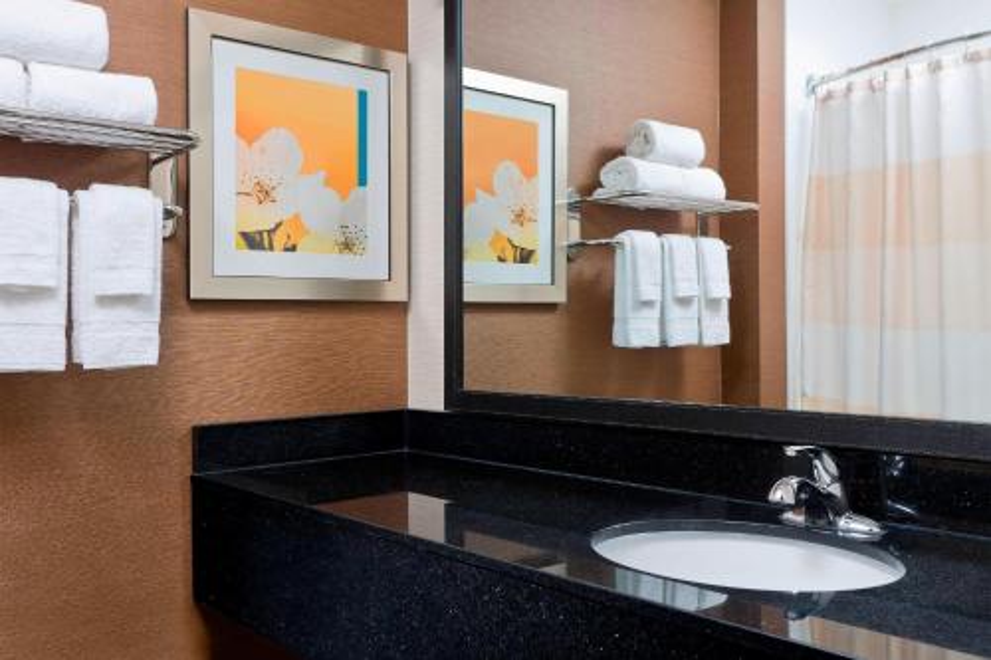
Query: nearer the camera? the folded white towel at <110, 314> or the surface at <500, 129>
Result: The folded white towel at <110, 314>, by the look of it.
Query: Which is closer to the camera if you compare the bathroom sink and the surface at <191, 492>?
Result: The nearer one is the bathroom sink.
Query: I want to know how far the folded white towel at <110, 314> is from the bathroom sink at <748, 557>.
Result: It's about 1.18 metres.
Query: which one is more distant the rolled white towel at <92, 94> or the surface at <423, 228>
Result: Looks like the surface at <423, 228>.
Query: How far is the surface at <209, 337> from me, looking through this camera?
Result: 2.80 metres from the camera.
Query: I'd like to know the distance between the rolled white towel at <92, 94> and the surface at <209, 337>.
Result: That's roughly 0.56 metres.
